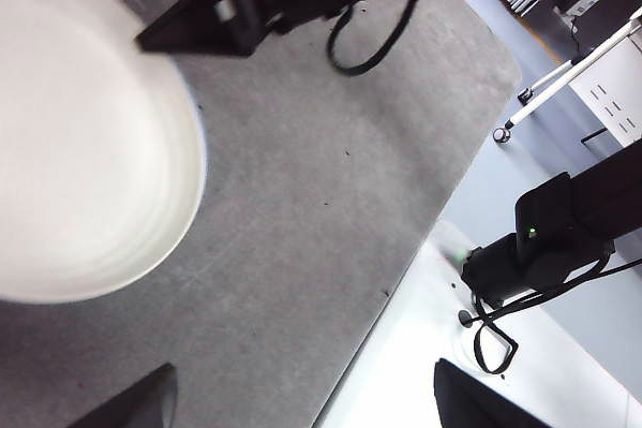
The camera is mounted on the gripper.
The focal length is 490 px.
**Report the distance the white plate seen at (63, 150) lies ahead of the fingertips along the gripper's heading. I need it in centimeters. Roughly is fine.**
About 22 cm

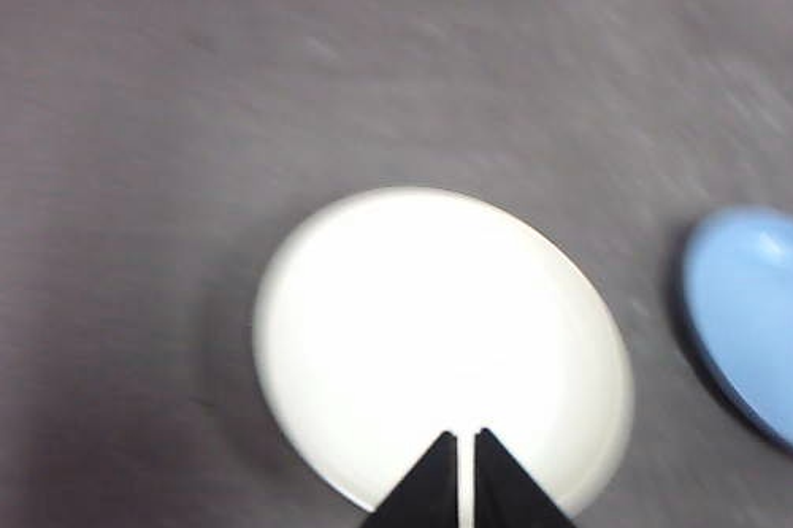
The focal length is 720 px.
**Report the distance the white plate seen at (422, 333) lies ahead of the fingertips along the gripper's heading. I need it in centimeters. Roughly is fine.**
About 26 cm

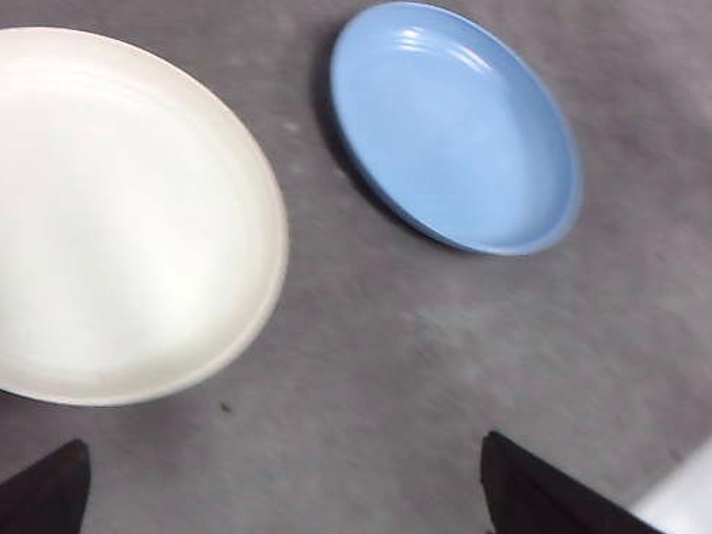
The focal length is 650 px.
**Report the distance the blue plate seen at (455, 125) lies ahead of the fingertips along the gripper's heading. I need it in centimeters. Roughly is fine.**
About 39 cm

